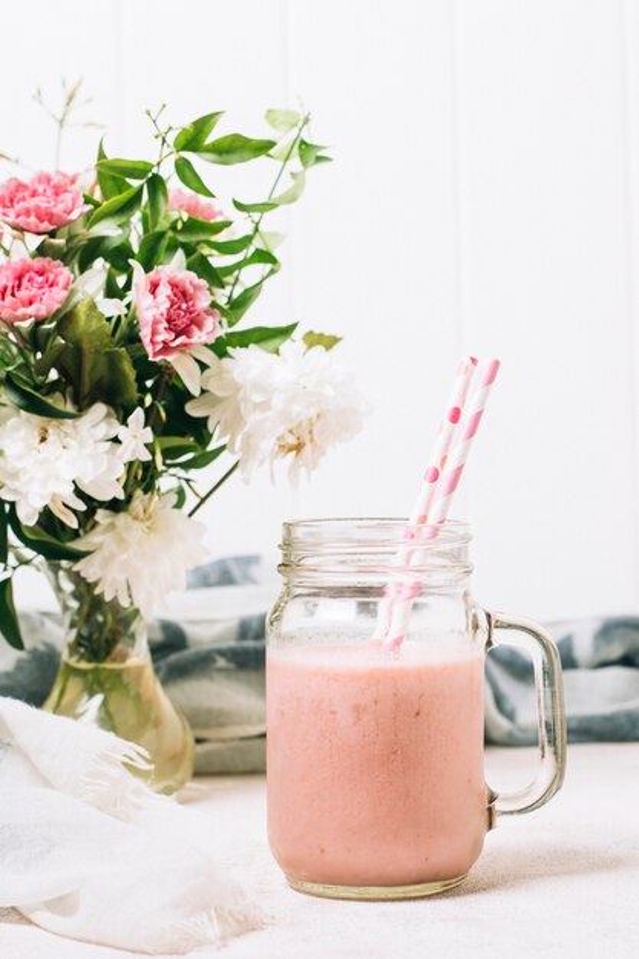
Q: What is the distance between the camera and the pink striped straw at x=445, y=495? [centimetres] Answer in a sentence.
A: The distance from the camera to the pink striped straw at x=445, y=495 is 82.0 centimeters.
Q: What is the distance between the camera and the glass vase at x=115, y=679? [centimetres] Answer in a sentence.
A: The distance from the camera to the glass vase at x=115, y=679 is 95.8 centimeters.
Q: What is the distance between the camera and the pink carnation at x=173, y=311? [centimetres] Answer in a sentence.
A: The distance from the camera to the pink carnation at x=173, y=311 is 89.3 centimeters.
Q: What is the distance between the camera and the jar handle at x=544, y=711? [centimetres] Answer in a sentence.
A: The distance from the camera to the jar handle at x=544, y=711 is 84.4 centimeters.
